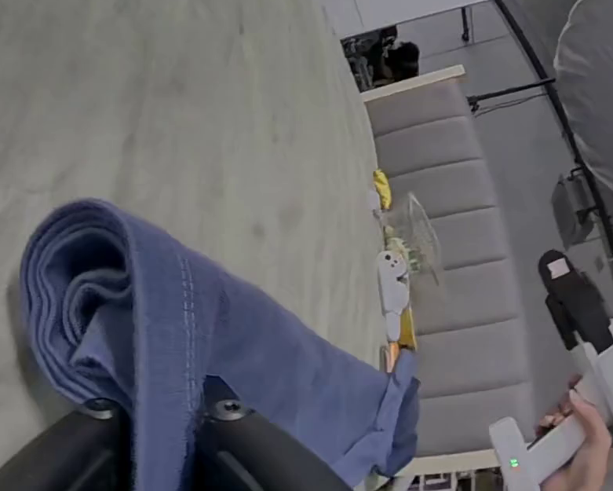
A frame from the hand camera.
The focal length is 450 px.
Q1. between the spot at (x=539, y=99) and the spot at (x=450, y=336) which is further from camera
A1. That would be the spot at (x=539, y=99).

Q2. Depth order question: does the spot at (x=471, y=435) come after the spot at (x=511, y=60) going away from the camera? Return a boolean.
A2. false

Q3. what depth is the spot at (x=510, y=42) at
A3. Looks like 7.88 m.

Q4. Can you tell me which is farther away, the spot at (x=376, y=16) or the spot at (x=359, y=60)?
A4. The spot at (x=359, y=60).

